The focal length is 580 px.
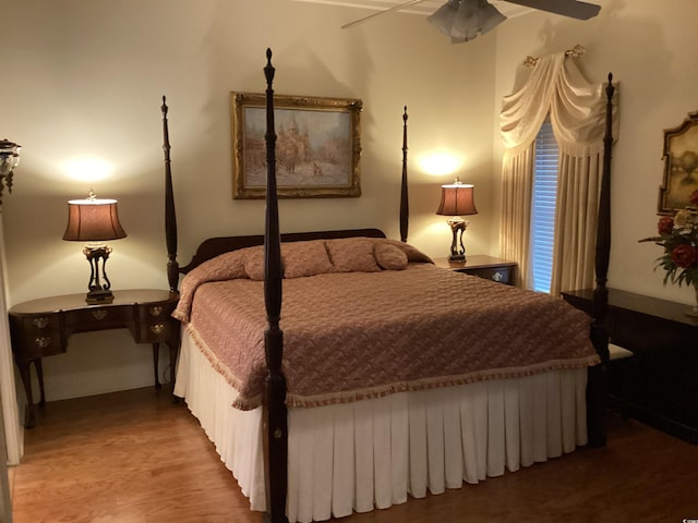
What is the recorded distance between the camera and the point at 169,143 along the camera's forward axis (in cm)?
407

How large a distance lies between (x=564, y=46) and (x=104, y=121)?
11.2 feet

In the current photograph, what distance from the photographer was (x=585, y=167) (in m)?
4.22

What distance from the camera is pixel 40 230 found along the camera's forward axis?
3811mm

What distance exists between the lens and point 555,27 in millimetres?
4516

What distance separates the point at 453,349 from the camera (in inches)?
108

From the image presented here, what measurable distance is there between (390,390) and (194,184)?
2.39m

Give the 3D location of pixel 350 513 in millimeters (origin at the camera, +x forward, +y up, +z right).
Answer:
(2619, -1140, 7)

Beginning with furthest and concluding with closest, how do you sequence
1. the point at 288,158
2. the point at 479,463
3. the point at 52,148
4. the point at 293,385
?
the point at 288,158 > the point at 52,148 > the point at 479,463 > the point at 293,385

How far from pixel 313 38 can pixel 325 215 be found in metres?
1.36

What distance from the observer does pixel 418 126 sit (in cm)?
498

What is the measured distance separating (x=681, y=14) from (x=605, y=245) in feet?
5.33

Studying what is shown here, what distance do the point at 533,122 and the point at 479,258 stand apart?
125cm

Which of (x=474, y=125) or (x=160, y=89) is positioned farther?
(x=474, y=125)

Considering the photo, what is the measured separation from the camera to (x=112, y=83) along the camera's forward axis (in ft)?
12.8

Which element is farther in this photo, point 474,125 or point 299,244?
point 474,125

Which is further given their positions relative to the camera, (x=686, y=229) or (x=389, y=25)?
(x=389, y=25)

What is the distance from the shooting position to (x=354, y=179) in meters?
4.74

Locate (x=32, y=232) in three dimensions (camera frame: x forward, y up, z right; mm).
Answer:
(3791, 189, -2070)

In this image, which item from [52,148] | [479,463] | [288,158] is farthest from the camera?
[288,158]

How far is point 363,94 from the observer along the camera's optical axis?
4742 millimetres

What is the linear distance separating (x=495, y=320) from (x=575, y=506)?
2.99 feet

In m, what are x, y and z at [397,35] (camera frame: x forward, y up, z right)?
(4.80, 1.87, 0.40)
